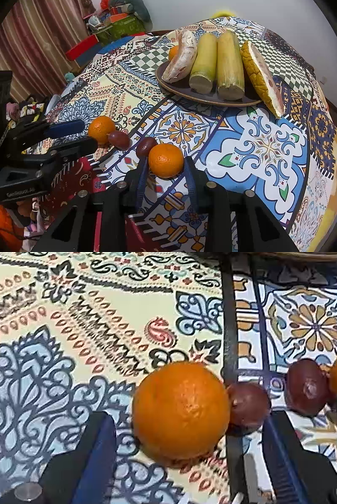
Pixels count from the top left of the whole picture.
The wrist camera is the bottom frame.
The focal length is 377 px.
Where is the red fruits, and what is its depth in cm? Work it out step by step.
Position in the image: (250, 404)
Endpoints: (248, 381), (252, 430)
Span in the image = √((252 - 248)² + (430 - 381)²) = 49 px
Actual span ≈ 2.0 cm
Depth = focal length · actual span / span in the image = 377 · 2.0 / 49 = 15.4 cm
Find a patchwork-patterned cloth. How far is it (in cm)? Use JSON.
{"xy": [7, 299], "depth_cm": 16.4}
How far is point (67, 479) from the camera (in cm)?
8.3
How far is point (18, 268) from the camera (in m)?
0.177
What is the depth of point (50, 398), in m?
0.142
